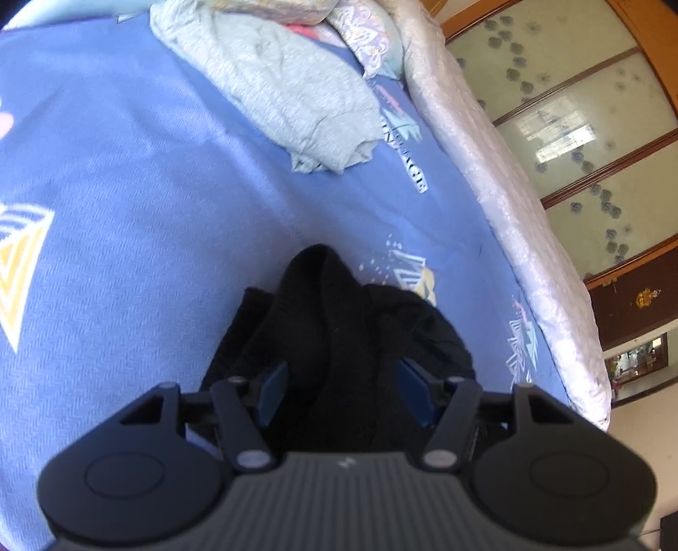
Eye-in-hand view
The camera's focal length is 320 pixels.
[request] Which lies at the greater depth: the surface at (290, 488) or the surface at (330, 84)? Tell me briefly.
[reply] Farther: the surface at (330, 84)
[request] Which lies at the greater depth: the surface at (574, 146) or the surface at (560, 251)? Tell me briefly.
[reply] Farther: the surface at (574, 146)
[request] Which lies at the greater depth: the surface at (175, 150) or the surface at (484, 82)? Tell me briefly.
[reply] Farther: the surface at (484, 82)
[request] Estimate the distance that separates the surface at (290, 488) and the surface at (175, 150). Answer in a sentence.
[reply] It's about 19.7 cm.
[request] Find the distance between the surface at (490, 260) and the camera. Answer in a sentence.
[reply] The depth is 51.2 cm.
